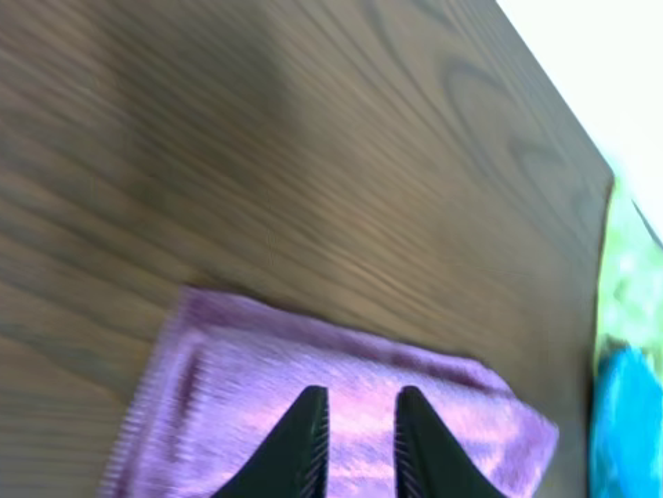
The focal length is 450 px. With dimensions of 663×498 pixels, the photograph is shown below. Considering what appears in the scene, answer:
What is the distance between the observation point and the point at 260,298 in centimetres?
20.9

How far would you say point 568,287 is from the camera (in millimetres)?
434

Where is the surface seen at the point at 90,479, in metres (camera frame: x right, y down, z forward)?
(-0.085, 0.081, 0.162)

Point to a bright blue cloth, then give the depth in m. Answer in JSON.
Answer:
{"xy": [629, 414], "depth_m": 0.461}

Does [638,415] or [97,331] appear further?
[638,415]

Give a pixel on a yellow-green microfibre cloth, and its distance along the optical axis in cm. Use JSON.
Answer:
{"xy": [638, 282], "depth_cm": 54.5}

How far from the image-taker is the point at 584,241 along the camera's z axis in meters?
0.47

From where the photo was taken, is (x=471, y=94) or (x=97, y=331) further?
(x=471, y=94)

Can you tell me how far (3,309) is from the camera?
148mm

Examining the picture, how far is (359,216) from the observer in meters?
0.25

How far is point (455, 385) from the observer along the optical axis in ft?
0.98

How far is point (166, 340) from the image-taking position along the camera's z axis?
0.18 meters

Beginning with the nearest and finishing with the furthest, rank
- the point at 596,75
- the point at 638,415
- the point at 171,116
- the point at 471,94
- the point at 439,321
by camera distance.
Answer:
the point at 171,116
the point at 439,321
the point at 471,94
the point at 596,75
the point at 638,415

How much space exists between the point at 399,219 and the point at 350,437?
0.13 metres

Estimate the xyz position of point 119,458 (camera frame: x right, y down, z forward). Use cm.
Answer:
(-7.8, 7.7, 16.9)

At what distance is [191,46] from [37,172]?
0.262 ft

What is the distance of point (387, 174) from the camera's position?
266mm

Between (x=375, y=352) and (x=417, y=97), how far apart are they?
16.3 centimetres

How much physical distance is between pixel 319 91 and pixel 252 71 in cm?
4.0
